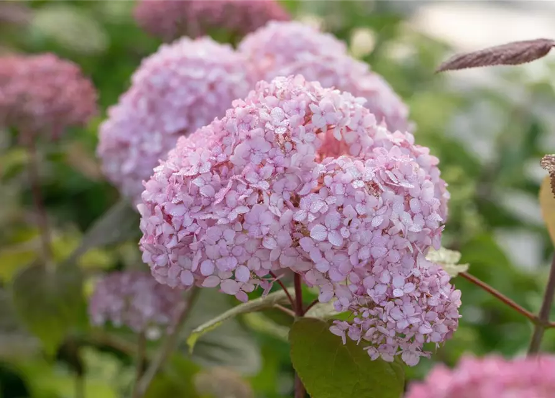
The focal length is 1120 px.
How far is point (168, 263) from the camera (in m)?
0.538
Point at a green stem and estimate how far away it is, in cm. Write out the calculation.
Pixel: (39, 202)
Opposite edges: (29, 135), (49, 268)
Span in pixels = sqrt((49 - 29)**2 + (268 - 135)**2) = 134 px
Real span ~ 10.8 cm
Distance = focal length * real span / span in pixels = 1120 * 10.8 / 134 = 90.3 cm
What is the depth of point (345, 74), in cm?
68.0
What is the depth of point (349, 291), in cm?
52.6
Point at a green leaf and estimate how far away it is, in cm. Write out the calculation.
Pixel: (235, 313)
Opposite edges: (187, 337), (284, 291)
Span in pixels = sqrt((284 - 187)**2 + (337 - 291)**2) = 107 px
Real span ~ 5.6 cm
Distance = focal length * real span / span in pixels = 1120 * 5.6 / 107 = 58.6 cm
